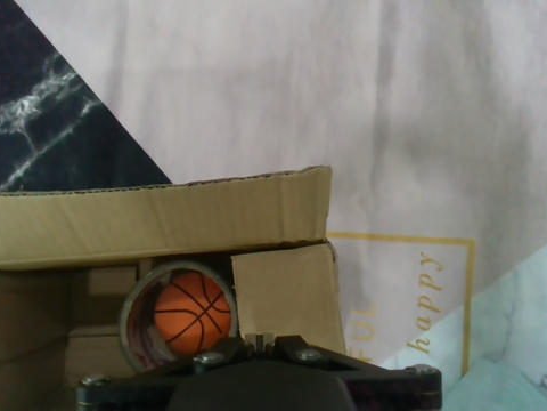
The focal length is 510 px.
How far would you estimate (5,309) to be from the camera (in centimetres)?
30.7

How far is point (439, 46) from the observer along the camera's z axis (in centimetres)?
43.7

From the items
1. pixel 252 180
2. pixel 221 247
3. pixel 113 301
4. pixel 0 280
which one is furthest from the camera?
pixel 113 301

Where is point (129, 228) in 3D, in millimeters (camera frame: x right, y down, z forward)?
(-74, 12, 263)

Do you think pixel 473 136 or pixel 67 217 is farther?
pixel 473 136

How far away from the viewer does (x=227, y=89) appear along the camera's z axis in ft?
1.434

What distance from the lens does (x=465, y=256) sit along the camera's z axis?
16.56 inches

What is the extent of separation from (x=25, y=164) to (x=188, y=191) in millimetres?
250

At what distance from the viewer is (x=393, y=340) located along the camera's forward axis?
0.416 meters

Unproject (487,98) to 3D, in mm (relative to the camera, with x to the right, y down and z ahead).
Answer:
(178, -89, 432)

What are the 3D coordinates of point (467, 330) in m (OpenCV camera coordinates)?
(0.155, 0.100, 0.416)

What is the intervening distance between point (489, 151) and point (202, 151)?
9.39 inches

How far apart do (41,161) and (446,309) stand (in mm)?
356

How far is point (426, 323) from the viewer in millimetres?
416

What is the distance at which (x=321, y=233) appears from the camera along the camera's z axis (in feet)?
0.924

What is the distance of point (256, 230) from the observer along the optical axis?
0.894 feet

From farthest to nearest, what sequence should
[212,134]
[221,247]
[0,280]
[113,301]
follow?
[212,134], [113,301], [0,280], [221,247]

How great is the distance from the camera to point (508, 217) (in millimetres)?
423

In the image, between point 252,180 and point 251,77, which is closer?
point 252,180

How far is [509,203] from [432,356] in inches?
5.48

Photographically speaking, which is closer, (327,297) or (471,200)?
(327,297)

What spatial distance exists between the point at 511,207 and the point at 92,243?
12.92 inches

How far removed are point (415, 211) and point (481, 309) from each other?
0.307ft
